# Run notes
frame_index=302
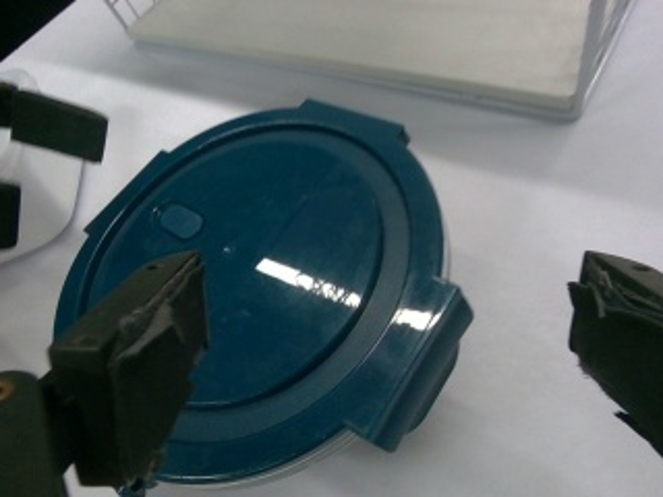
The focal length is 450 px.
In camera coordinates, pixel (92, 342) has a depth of 6 centimetres.
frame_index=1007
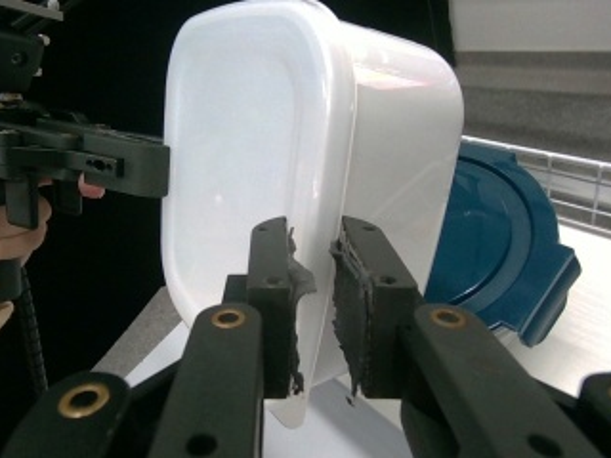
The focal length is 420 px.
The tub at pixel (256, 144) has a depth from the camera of 14 centimetres.
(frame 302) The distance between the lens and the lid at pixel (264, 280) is 15 centimetres.
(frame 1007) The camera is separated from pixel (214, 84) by 16 centimetres.
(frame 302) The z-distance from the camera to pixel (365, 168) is 16 centimetres.
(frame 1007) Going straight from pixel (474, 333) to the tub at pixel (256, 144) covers 10 centimetres.
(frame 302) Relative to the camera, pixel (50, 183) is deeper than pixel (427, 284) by 17 centimetres.
